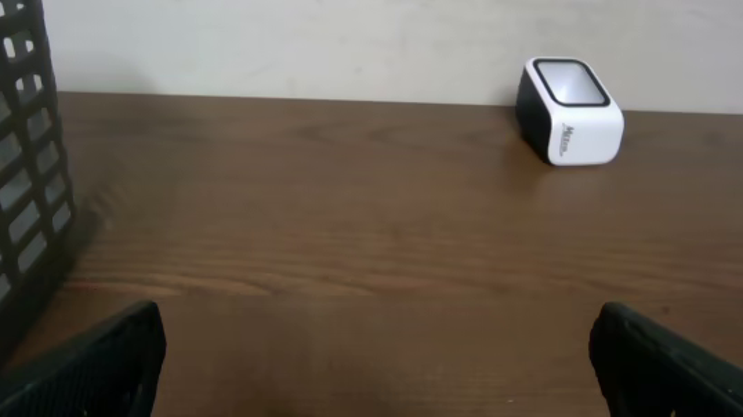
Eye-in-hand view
Tell me how far the end effector's fingertips are from the grey slatted bin near (3, 205).
1. 23 cm
2. 63 cm
3. 14 cm
4. 38 cm
1. 23 cm

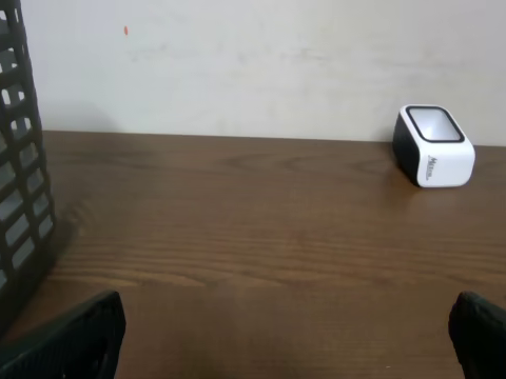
Tell me how far the end effector's fingertips are from the grey slatted bin near (1, 220).
1. 50 cm
2. 11 cm
3. 23 cm
4. 106 cm
3. 23 cm

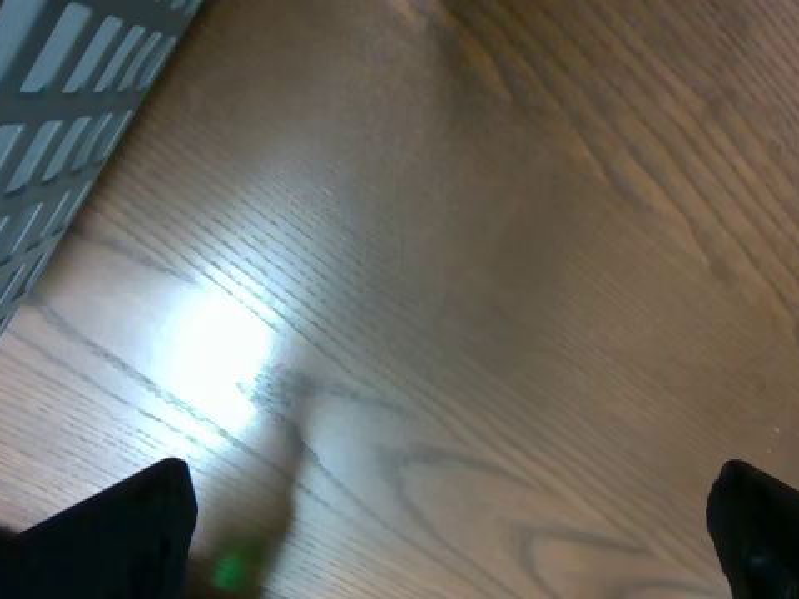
Tell me how far the end effector's fingertips are from the grey slatted bin near (37, 69).
1. 8 cm
2. 16 cm
2. 16 cm

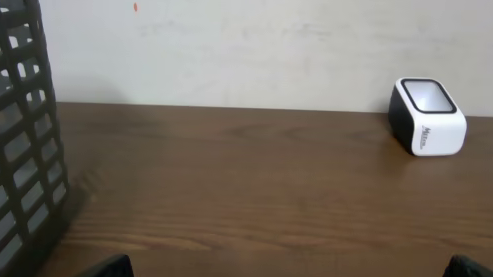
Tell me how far the end effector's fingertips are from the grey slatted bin near (17, 184).
1. 23 cm
2. 12 cm
1. 23 cm

